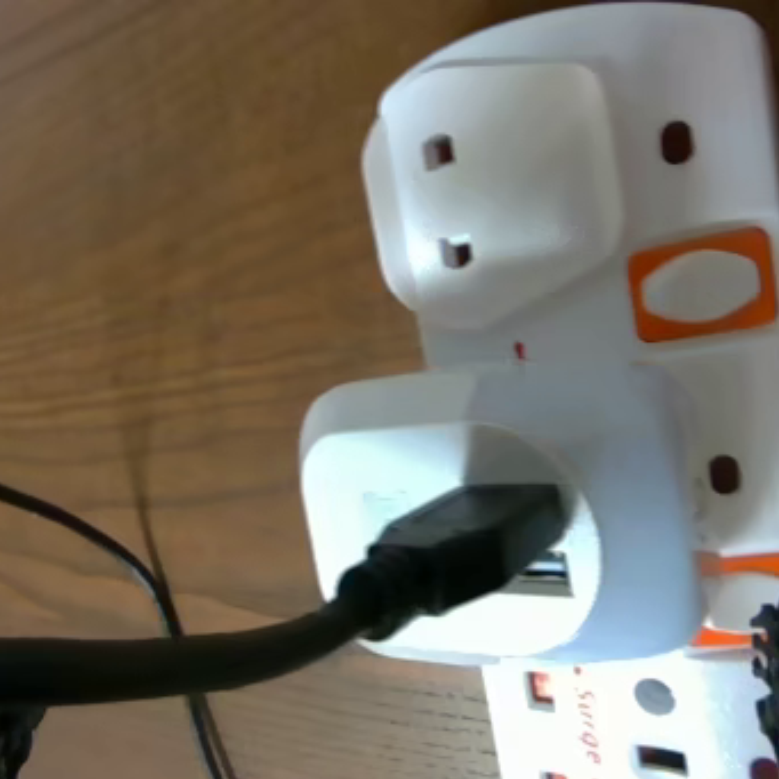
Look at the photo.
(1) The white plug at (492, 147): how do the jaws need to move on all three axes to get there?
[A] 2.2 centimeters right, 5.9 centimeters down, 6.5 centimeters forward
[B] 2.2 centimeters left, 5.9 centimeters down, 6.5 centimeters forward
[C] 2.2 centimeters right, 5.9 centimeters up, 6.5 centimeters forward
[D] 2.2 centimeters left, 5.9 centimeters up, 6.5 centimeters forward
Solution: [C]
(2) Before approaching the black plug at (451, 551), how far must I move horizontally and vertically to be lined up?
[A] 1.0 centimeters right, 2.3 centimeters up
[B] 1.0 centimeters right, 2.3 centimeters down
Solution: [A]
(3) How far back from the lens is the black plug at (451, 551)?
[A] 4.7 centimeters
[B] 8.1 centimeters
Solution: [B]
